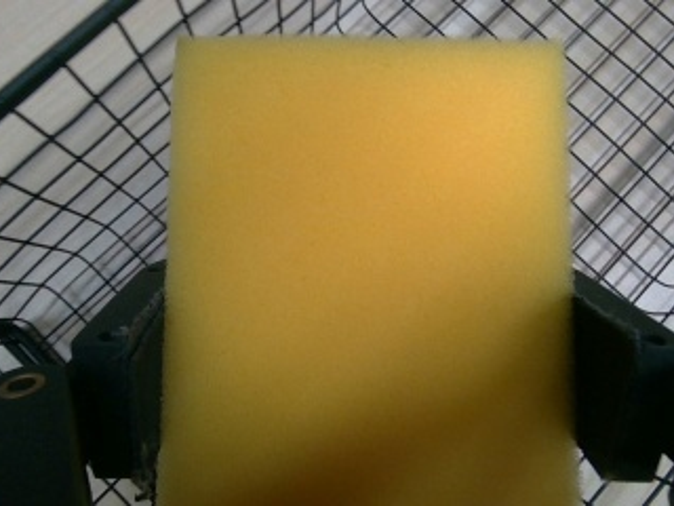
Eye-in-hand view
As far as I can tell, the surface at x=571, y=441 is 8.1 cm from the camera.
The surface at x=456, y=125 appears at a camera distance of 7.9 cm.
Looking at the surface at x=367, y=310 and the surface at x=554, y=22, the one further back is the surface at x=554, y=22.
In the comparison between the surface at x=41, y=340 and the surface at x=104, y=370, the closer to the camera is the surface at x=104, y=370.
The depth of the surface at x=635, y=207 is 16.5 cm.
